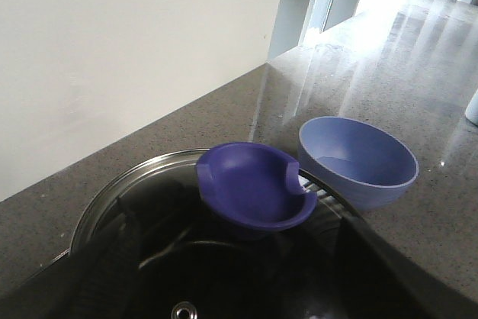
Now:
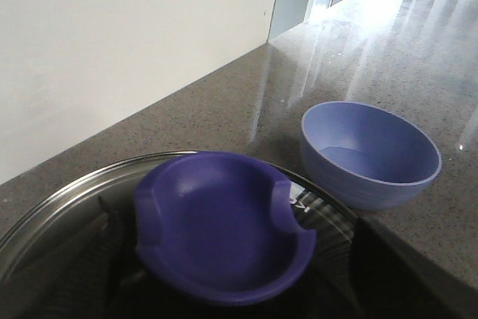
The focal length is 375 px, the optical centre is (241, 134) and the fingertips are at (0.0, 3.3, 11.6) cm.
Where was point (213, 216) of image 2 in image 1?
[245, 182]
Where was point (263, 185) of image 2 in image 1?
[280, 164]
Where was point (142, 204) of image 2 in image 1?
[201, 173]
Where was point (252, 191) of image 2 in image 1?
[271, 168]
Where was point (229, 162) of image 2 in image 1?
[255, 150]
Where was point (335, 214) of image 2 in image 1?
[328, 196]
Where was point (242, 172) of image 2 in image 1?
[265, 156]
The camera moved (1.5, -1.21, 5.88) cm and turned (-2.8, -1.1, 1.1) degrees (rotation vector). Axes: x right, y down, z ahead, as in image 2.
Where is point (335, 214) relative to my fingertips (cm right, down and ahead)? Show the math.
Same point in image 1: (328, 196)
Lens distortion: small
With the camera's turn undone = (328, 196) rotated by (2.8, 1.1, -1.1) degrees = (336, 176)
Shift in y = 176 - 214 = -38 px
Pixels from centre = 176 - 134 = 42 px
Depth = (focal length · move down - pixels from centre · move ahead) / shift = (375 · (-1.21) - 42 · 5.88) / (-38) = (-453.75 - 246.96) / (-38) = -700.71 / (-38) = 18.4 cm
Right of the camera = (x - centre x) · depth / focal length = (335 - 241) · 18.4 / 375 = 4.6 cm
Down from the camera = (y - centre y) · depth / focal length = (214 - 134) · 18.4 / 375 = 3.9 cm
Offset = (right, down, depth) - fingertips = (4.6, 3.9, 18.4) - (0.0, 3.3, 11.6) = (4.6, 0.6, 6.8) cm
Between the fingers? no
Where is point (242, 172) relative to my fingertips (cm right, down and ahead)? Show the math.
Same point in image 1: (265, 156)
Lens distortion: small
With the camera's turn undone = (265, 156) rotated by (2.8, 1.1, -1.1) degrees = (272, 137)
Shift in y = 137 - 172 = -35 px
Pixels from centre = 137 - 134 = 3 px
Depth = (focal length · move down - pixels from centre · move ahead) / shift = (375 · (-1.21) - 3 · 5.88) / (-35) = (-453.75 - 17.64) / (-35) = -471.39 / (-35) = 13.5 cm
Right of the camera = (x - centre x) · depth / focal length = (242 - 241) · 13.5 / 375 = 0.0 cm
Down from the camera = (y - centre y) · depth / focal length = (172 - 134) · 13.5 / 375 = 1.4 cm
Offset = (right, down, depth) - fingertips = (0.0, 1.4, 13.5) - (0.0, 3.3, 11.6) = (0.0, -1.9, 1.9) cm
Between the fingers? no
